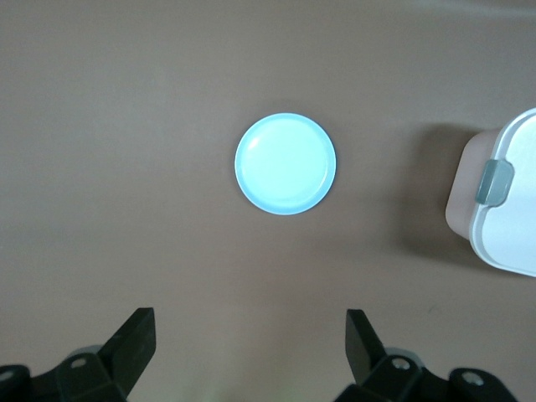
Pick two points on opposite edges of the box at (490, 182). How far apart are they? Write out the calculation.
Actual size ≈ 21.0 cm
Edge pixels: (490, 131), (490, 265)
Apparent size = 265 − 131 = 134 px
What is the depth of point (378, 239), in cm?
63.2
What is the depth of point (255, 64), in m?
0.592
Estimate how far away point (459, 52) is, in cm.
57.5
